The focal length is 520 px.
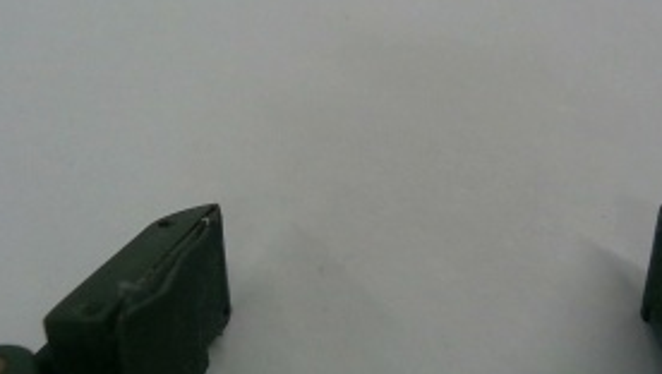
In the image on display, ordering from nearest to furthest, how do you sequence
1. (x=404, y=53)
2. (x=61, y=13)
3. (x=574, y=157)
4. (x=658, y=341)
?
(x=658, y=341) < (x=574, y=157) < (x=404, y=53) < (x=61, y=13)

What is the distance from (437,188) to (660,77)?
66 mm

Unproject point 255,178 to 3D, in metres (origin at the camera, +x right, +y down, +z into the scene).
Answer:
(-0.016, -0.002, 0.119)

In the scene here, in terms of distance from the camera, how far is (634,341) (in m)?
0.091

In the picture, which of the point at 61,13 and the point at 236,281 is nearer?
the point at 236,281

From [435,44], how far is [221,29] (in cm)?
5.7

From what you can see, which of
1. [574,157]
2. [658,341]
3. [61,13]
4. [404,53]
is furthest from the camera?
[61,13]

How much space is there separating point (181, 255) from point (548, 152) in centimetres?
8.2

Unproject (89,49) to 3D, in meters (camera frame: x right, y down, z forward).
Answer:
(-0.063, -0.036, 0.146)

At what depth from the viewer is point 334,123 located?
125 millimetres

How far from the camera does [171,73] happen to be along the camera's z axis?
0.454 feet

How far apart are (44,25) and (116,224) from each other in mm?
70

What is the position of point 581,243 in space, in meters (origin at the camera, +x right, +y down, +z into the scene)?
(0.052, 0.012, 0.102)

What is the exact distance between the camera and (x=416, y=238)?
0.107 meters

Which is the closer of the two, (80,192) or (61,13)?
(80,192)

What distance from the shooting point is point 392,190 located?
0.114 meters

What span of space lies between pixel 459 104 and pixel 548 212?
0.112ft

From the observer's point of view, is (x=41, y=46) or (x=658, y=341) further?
(x=41, y=46)

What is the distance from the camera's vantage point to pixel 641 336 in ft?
0.300

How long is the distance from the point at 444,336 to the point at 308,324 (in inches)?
1.04

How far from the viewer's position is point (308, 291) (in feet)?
0.343

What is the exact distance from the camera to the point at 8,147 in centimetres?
13.2

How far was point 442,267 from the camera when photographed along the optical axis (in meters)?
0.104
